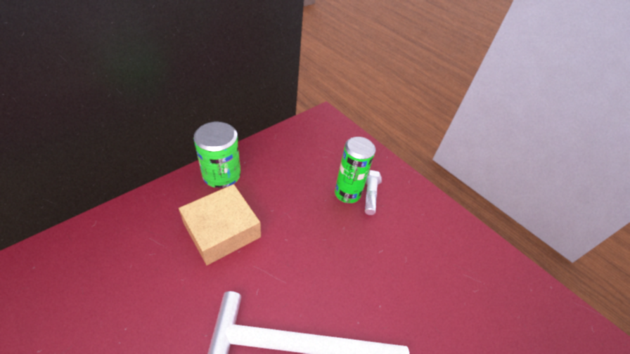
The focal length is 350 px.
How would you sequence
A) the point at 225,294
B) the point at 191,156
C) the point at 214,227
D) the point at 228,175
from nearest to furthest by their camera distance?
1. the point at 225,294
2. the point at 214,227
3. the point at 228,175
4. the point at 191,156

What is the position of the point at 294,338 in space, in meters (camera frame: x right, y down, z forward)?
(-0.028, 0.226, 0.484)

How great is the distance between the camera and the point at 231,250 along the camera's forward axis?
0.583 m

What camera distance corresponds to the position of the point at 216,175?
64.2cm

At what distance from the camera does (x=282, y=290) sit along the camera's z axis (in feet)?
1.816

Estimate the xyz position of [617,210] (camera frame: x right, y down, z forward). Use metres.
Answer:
(1.237, 0.137, 1.420)

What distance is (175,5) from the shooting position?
0.620 m

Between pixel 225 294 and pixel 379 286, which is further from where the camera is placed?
pixel 379 286

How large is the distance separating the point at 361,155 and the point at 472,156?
1463 millimetres

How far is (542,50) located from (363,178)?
120.5 centimetres

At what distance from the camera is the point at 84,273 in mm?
541

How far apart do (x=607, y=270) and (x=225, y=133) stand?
1.953m

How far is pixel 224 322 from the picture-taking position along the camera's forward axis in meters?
0.489

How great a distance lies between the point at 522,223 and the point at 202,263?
1.744 m

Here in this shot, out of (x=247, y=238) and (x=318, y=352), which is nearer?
(x=318, y=352)

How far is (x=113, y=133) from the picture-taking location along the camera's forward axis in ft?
2.284

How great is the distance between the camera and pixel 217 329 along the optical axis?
0.483m
